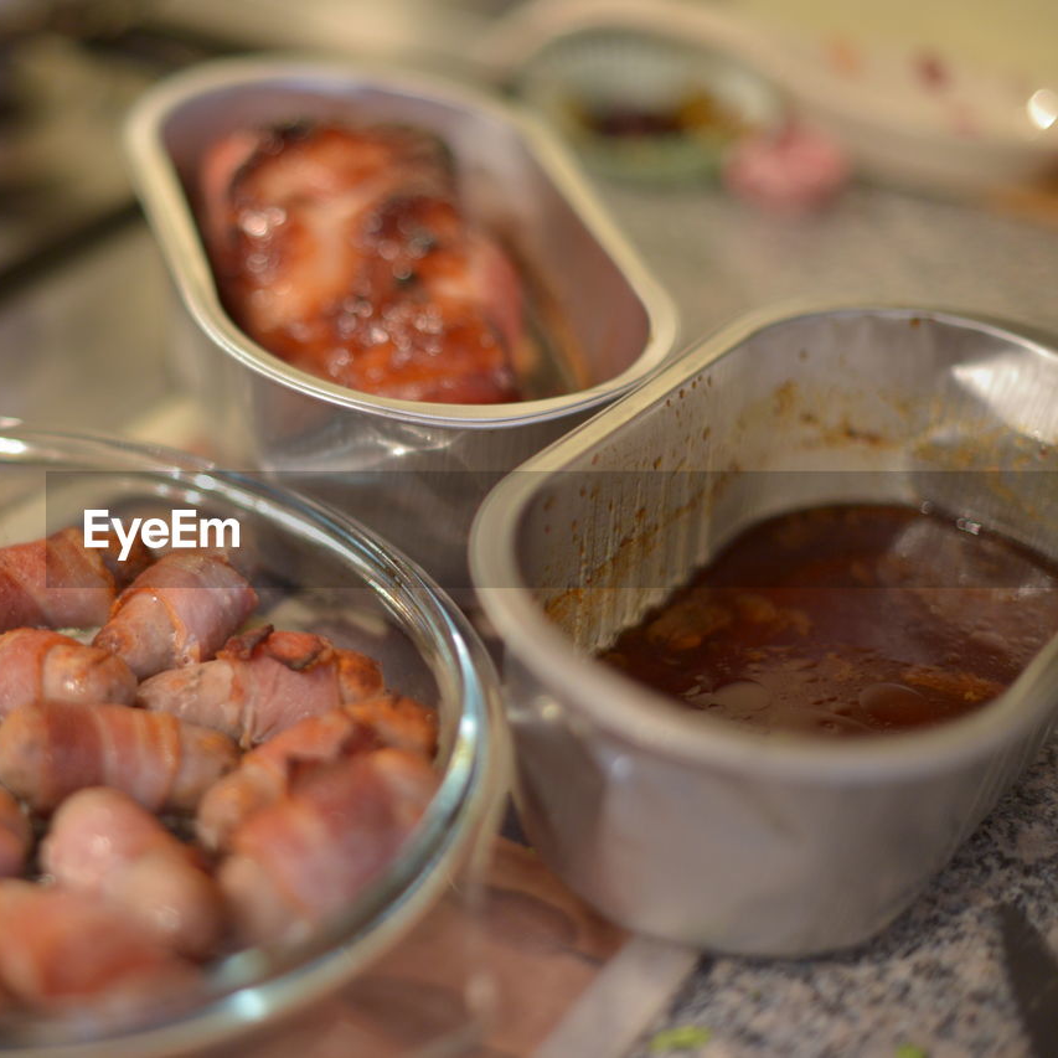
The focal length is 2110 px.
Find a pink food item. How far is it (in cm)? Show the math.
Position in the image: (362, 261)
Opposite edges: (210, 150), (517, 388)
Apparent size = √((517 - 210)² + (388 - 150)²) = 388 px
Physical size ≈ 13.6 cm
Distance from the camera = focal length · physical size / apparent size = 2110 · 13.6 / 388 = 74.0 cm
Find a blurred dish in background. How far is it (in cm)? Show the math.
Position in the image: (650, 102)
Opposite edges: (520, 77), (780, 124)
Apparent size = √((780 - 520)² + (124 - 77)²) = 264 px
Physical size ≈ 11.8 cm
Distance from the camera = focal length · physical size / apparent size = 2110 · 11.8 / 264 = 94.3 cm
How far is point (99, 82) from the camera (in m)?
0.995
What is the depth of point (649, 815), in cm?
52.3
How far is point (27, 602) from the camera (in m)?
0.599
